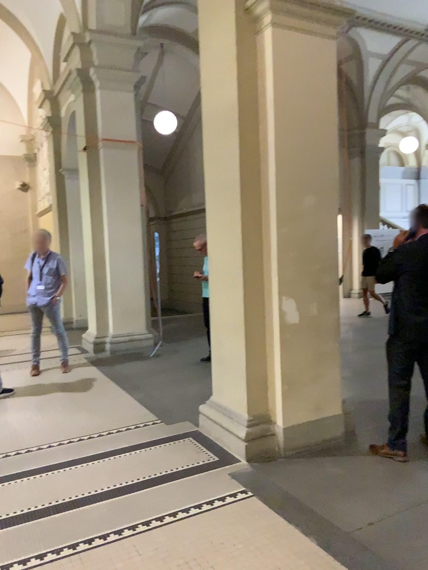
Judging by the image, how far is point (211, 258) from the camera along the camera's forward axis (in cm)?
372

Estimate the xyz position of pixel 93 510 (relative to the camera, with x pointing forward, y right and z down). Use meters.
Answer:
(2.78, -0.71, 1.33)

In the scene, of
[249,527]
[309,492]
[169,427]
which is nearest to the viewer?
[249,527]

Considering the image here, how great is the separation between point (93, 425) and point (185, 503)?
62.0 inches

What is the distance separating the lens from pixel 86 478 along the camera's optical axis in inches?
125

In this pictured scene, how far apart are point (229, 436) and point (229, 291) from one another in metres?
1.10

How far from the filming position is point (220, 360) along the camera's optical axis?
3717 mm

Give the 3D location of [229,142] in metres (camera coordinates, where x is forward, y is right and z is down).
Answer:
(3.42, 0.11, -1.01)

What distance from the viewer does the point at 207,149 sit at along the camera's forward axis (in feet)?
12.2

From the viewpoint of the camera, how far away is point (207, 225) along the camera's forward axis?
3814 mm

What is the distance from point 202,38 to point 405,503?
352cm

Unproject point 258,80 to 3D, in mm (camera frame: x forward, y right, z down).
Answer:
(3322, 306, -1422)

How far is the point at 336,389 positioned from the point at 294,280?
950mm

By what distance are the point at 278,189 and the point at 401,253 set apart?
3.14 ft

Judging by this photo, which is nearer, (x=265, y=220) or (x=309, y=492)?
(x=309, y=492)

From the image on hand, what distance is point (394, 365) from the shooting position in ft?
11.1

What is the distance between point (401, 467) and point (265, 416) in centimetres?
98

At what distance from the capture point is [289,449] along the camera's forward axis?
3449 mm

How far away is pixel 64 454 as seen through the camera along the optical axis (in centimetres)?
356

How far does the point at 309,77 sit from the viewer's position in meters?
3.39

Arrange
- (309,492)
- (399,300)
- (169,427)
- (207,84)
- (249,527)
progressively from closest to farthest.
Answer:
(249,527) → (309,492) → (399,300) → (207,84) → (169,427)

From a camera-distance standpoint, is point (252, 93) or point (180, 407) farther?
point (180, 407)

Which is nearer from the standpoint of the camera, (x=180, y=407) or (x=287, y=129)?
(x=287, y=129)
